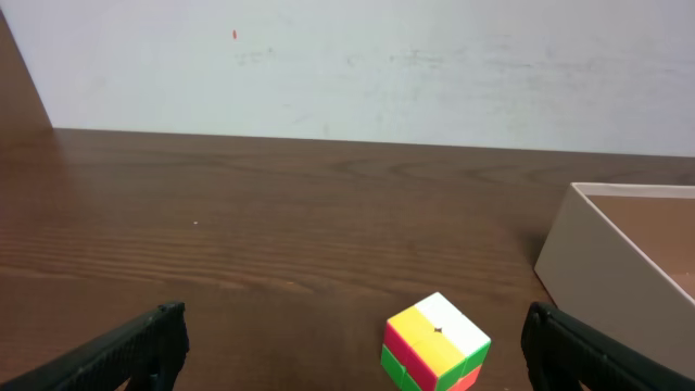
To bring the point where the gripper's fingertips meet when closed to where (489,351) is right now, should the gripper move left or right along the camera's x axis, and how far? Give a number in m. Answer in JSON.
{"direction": "right", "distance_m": 0.110}

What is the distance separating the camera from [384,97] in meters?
0.56

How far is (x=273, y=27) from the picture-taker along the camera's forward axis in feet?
1.66

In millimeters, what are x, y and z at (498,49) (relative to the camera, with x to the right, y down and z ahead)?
(219, -215, 514)

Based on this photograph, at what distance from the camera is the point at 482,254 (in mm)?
372

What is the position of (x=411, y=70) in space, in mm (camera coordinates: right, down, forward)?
(93, -192, 534)

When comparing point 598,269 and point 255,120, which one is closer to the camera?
point 598,269

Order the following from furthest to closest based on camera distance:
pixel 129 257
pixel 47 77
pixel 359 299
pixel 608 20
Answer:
pixel 47 77, pixel 608 20, pixel 129 257, pixel 359 299

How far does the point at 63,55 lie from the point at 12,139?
0.16m

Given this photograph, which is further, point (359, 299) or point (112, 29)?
point (112, 29)

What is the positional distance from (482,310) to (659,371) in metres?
0.27

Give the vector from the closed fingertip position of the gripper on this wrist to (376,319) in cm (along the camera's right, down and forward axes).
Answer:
(2.3, 7.0, 20.1)

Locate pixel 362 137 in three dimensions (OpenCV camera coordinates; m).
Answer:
(0.021, -0.100, 0.601)

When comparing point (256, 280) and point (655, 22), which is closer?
point (256, 280)

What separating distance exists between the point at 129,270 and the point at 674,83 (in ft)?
2.55

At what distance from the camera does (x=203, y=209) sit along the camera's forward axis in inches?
16.76

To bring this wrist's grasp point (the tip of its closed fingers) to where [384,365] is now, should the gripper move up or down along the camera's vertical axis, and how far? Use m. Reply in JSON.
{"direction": "down", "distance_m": 0.088}

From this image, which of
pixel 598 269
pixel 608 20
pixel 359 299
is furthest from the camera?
pixel 608 20

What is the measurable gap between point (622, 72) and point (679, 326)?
1.567 ft

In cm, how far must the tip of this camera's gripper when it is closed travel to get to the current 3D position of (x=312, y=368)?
18.9

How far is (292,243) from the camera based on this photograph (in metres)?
0.38

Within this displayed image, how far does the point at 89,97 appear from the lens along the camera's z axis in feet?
1.91

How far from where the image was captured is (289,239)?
1.254 ft

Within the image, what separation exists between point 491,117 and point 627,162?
24.1 centimetres

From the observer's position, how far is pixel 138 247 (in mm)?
364

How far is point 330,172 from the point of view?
0.52 metres

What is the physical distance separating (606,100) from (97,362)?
0.69 m
